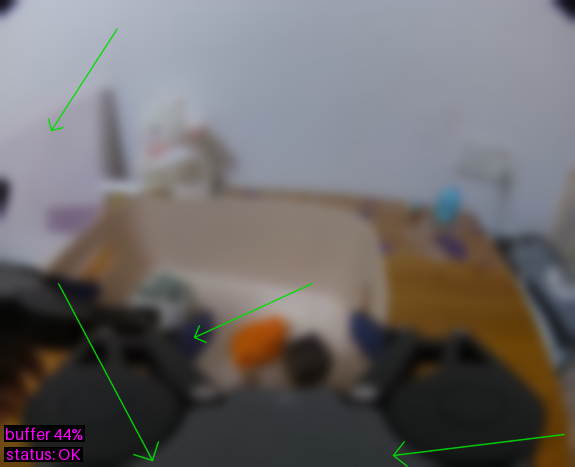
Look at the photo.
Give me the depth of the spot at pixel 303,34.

0.358 m

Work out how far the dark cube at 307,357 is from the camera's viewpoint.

0.201 m

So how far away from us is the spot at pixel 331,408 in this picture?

0.052 m

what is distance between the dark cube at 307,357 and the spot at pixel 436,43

0.535 m

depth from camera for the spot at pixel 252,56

0.396 m

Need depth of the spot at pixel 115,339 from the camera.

0.074 m

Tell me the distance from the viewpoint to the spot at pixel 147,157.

0.433 m

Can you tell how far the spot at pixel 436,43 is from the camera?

0.315 m

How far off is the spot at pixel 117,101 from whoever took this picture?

0.468 m

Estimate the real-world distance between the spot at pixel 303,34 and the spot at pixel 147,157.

0.364 m

